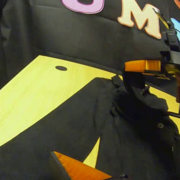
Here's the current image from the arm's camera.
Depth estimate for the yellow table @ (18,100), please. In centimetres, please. 26.6 centimetres
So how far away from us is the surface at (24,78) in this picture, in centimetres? 36.6 centimetres
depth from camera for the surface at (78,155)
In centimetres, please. 20.4 centimetres
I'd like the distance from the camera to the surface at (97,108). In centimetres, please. 34.6 centimetres
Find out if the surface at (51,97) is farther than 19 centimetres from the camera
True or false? true
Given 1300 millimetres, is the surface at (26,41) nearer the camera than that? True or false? true
